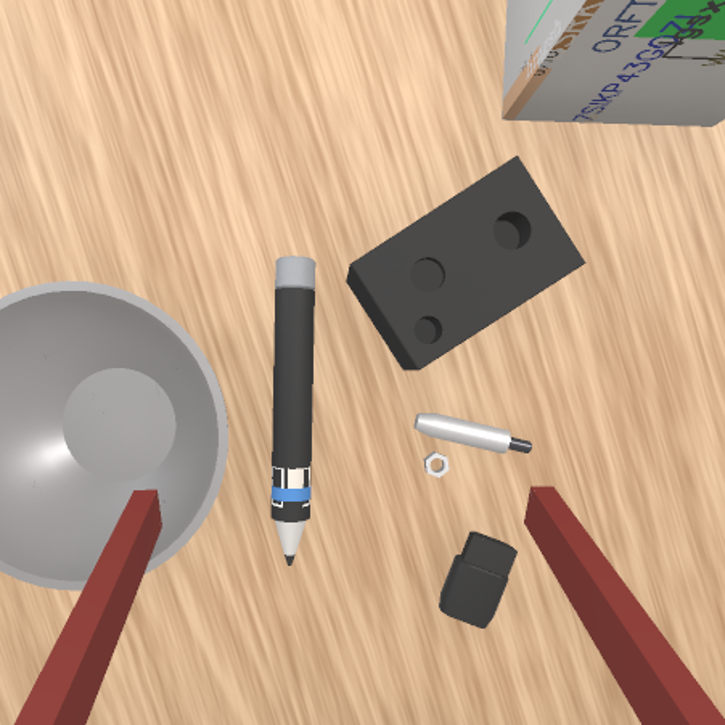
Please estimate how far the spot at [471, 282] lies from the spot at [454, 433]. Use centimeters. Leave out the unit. 6.6
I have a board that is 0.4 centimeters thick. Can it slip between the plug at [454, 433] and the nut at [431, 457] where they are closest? Yes
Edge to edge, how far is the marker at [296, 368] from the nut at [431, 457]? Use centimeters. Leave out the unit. 5.0
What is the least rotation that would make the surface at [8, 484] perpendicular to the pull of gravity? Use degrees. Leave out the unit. 56
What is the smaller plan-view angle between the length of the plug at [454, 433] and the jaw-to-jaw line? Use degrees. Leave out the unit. 14
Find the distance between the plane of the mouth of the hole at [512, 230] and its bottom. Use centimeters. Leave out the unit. 1.2
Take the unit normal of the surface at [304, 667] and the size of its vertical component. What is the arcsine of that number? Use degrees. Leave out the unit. 90
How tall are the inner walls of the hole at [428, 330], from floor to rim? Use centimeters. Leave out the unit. 1.2
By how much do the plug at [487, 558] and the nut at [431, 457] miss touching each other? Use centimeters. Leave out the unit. 2.7
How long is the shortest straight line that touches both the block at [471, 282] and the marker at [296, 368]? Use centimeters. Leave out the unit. 1.3
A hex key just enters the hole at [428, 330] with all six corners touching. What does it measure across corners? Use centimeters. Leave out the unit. 1.0
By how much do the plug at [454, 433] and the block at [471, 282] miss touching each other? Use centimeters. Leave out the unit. 1.9
